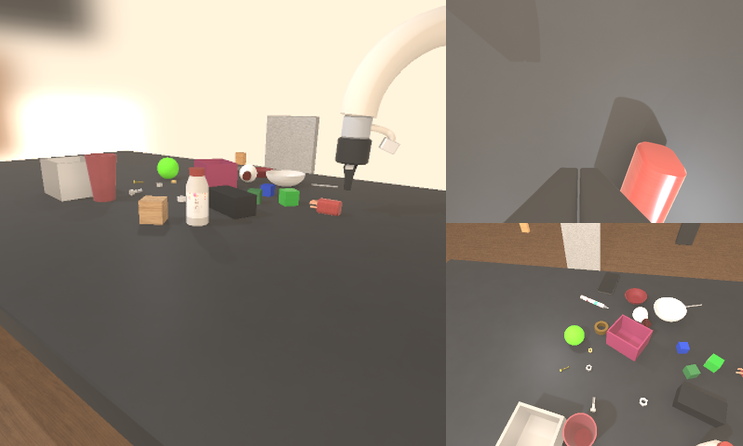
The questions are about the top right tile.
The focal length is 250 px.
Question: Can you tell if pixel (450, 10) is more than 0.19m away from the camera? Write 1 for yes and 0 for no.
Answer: 0

